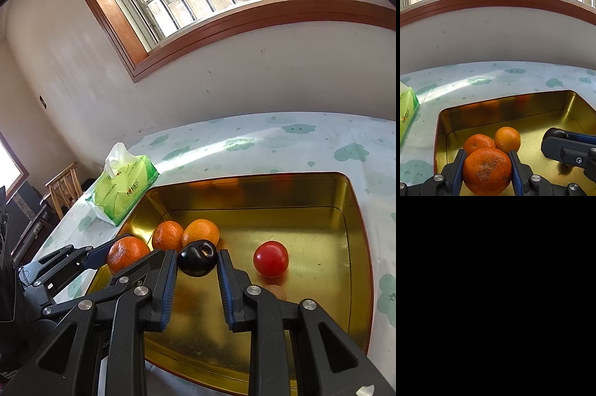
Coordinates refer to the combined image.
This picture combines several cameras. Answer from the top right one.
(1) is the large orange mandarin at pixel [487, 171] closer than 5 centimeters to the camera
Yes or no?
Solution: no
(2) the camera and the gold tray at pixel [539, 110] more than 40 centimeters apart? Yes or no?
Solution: no
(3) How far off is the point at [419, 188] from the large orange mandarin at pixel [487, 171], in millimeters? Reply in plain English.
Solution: Measured point to point, the large orange mandarin at pixel [487, 171] and the point at [419, 188] are 49 millimeters apart.
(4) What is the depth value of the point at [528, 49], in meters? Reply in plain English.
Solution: From the lens, the point at [528, 49] is about 0.554 meters away.
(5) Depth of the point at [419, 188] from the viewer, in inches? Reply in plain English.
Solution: Measured from the camera, the point at [419, 188] is 2.3 inches away.
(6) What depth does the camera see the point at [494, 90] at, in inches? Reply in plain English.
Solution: The point at [494, 90] is at a depth of 12.1 inches.
